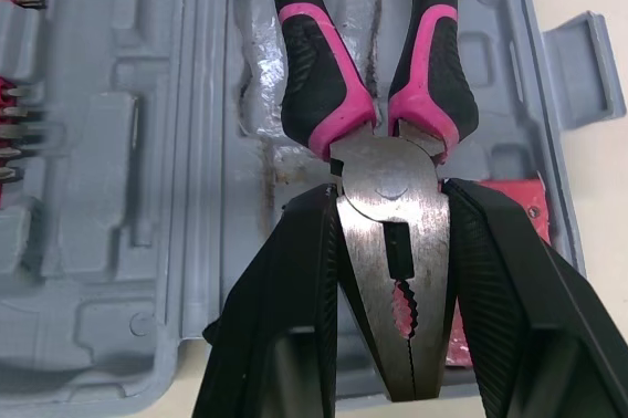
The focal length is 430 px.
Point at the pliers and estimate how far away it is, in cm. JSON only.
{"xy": [394, 210], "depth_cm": 8.7}
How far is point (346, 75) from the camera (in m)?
0.102
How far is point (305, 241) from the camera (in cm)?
7.1
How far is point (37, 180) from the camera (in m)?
0.159
